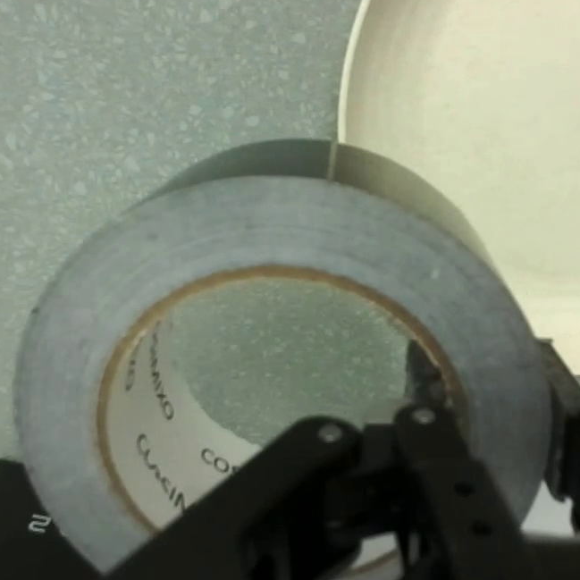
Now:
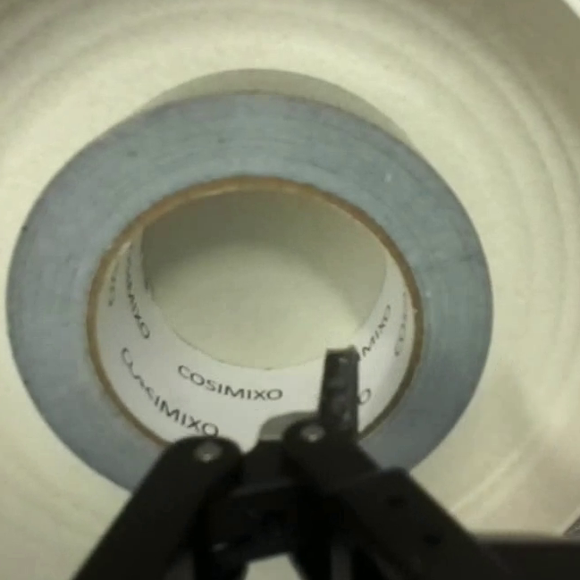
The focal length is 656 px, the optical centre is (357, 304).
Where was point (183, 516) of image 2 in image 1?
on the gripper
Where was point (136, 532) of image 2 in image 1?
on the gripper
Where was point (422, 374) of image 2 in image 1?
moved
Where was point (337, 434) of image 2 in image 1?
on the gripper
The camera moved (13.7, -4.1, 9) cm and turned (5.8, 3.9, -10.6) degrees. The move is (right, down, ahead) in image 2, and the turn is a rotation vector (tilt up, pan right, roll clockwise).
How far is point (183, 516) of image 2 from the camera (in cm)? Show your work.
Same point in image 1: it moves with the camera, so can't triangulate
Estimated depth: about 9.8 cm
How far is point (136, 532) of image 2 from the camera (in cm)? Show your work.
Same point in image 1: it moves with the camera, so can't triangulate
Estimated depth: about 9.5 cm
